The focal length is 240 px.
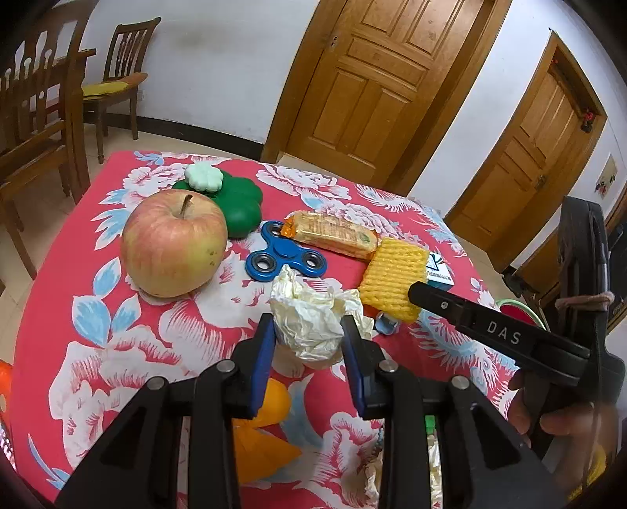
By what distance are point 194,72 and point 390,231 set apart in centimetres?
158.8

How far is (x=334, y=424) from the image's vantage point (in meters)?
0.13

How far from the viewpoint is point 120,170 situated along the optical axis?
0.22m

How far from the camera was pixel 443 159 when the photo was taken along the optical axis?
1.26m

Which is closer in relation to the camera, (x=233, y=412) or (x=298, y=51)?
(x=233, y=412)

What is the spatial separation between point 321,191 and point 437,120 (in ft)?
4.25

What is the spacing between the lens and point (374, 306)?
7.38 inches

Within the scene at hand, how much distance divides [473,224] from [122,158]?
7.478 ft

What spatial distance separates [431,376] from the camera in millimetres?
175

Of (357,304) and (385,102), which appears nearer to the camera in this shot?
(357,304)

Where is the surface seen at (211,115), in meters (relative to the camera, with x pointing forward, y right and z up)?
(1.269, -0.642, 0.929)

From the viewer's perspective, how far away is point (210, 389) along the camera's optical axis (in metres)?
0.06

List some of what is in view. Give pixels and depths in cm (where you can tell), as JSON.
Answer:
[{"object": "cracker packet", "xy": [333, 233], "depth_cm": 22.8}, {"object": "net", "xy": [392, 274]}, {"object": "blue fidget spinner", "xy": [286, 257], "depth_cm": 20.3}, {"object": "red flowered tablecloth", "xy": [118, 352], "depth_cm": 10.8}, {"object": "green clover toy", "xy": [239, 204], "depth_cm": 20.3}, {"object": "apple", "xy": [174, 243], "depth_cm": 11.4}]

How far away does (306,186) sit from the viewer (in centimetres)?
31.4

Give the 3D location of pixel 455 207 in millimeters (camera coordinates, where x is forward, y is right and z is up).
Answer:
(1470, 1029, 368)

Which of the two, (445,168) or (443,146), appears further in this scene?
(445,168)

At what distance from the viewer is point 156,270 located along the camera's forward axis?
0.369ft

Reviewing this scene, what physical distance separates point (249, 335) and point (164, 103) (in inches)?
71.35
